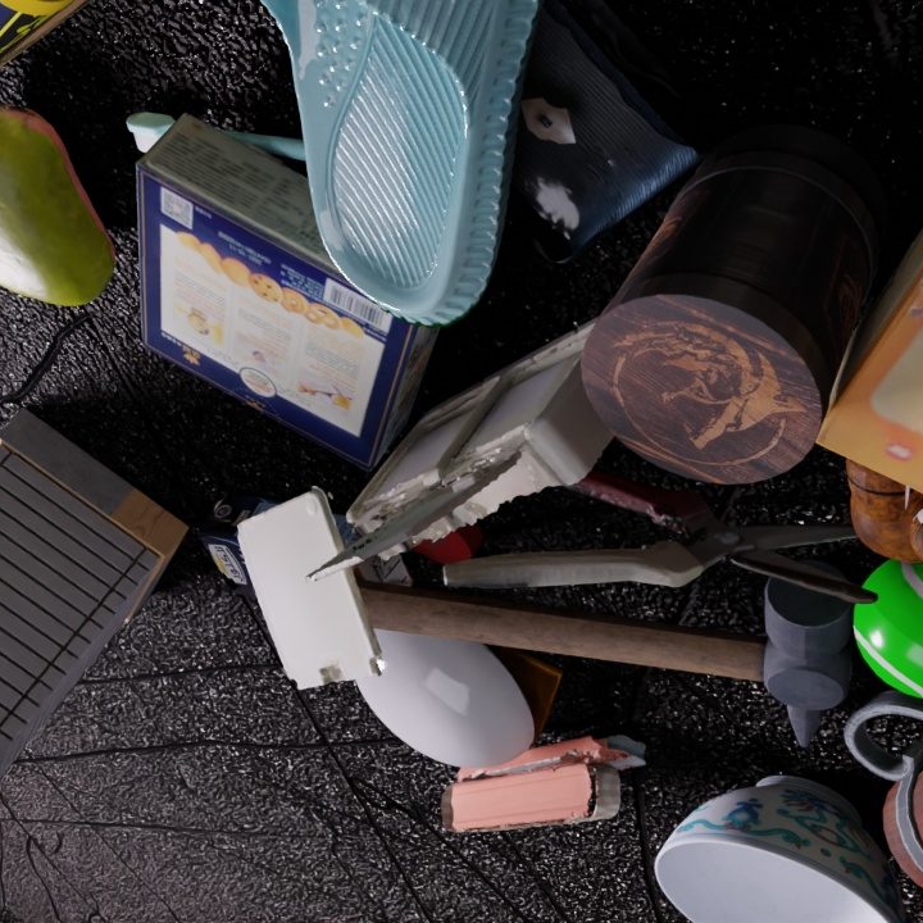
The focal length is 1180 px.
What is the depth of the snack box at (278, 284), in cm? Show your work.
Edges: (136, 185), (432, 350)
Physical size ≈ 16.4 cm
Apparent size = sqrt((432 - 136)^2 + (350 - 185)^2) = 339 px
Distance = focal length * physical size / apparent size = 1180 * 16.4 / 339 = 57.1 cm
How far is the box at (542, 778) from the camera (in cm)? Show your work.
Edges: (449, 784), (641, 765)
Physical size ≈ 13.3 cm
Apparent size = sqrt((641 - 449)^2 + (784 - 765)^2) = 193 px
Distance = focal length * physical size / apparent size = 1180 * 13.3 / 193 = 81.3 cm
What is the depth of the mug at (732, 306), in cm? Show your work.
Edges: (800, 127), (673, 473)
Physical size ≈ 13.4 cm
Apparent size = sqrt((800 - 673)^2 + (473 - 127)^2) = 369 px
Distance = focal length * physical size / apparent size = 1180 * 13.4 / 369 = 42.9 cm
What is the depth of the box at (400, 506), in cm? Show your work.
Edges: (267, 629), (606, 428)
Physical size ≈ 17.0 cm
Apparent size = sqrt((606 - 267)^2 + (629 - 428)^2) = 394 px
Distance = focal length * physical size / apparent size = 1180 * 17.0 / 394 = 50.9 cm
